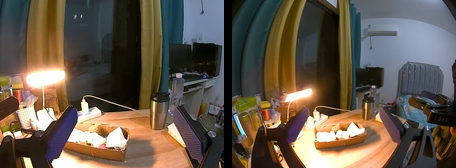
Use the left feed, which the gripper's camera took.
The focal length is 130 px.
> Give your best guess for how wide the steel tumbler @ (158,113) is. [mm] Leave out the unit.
81
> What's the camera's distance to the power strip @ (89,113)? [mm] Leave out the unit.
635
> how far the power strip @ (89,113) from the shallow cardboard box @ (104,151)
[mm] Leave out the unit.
310
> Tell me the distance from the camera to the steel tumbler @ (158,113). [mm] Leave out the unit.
511
